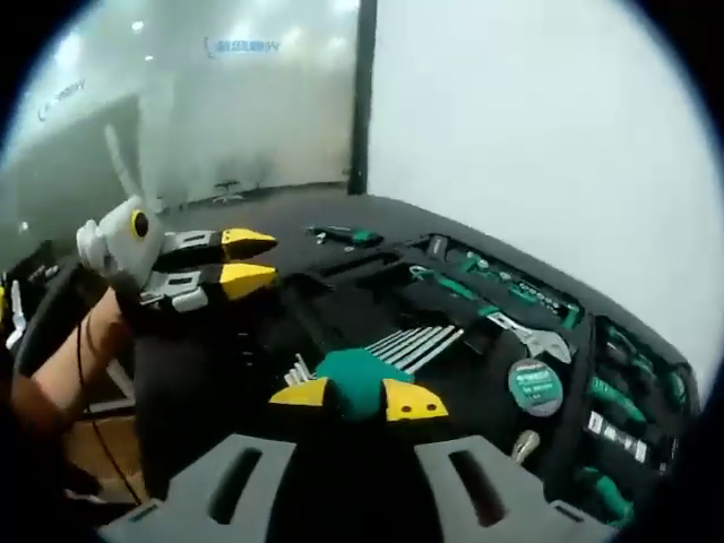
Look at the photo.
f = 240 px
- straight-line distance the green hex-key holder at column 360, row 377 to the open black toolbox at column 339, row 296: 10 cm.
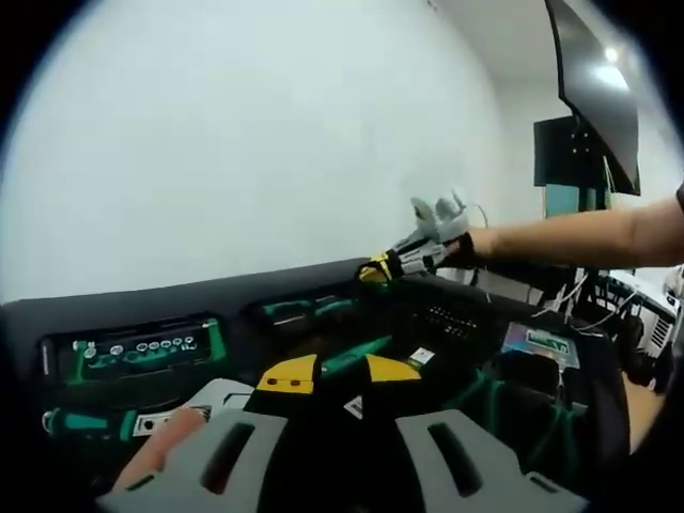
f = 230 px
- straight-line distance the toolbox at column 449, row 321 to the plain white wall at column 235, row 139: 49 cm.
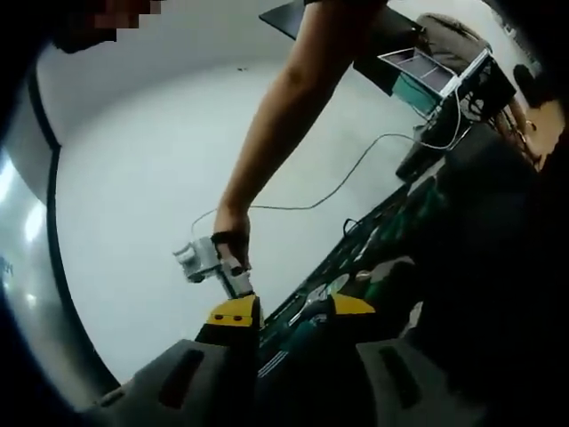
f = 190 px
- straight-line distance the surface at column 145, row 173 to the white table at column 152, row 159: 9 cm.
